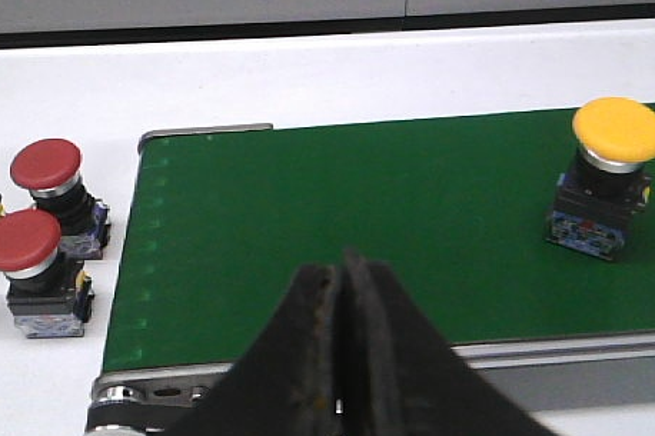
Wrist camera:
**Measured horizontally, which is nearer the left border of the photo: the red button at pixel (45, 165) or the yellow button at pixel (614, 126)?**
the red button

**If the yellow button at pixel (614, 126) and the red button at pixel (45, 165) got mixed up and traded places, where would the red button at pixel (45, 165) sit relative to the yellow button at pixel (614, 126) afterward, right or left?**
right

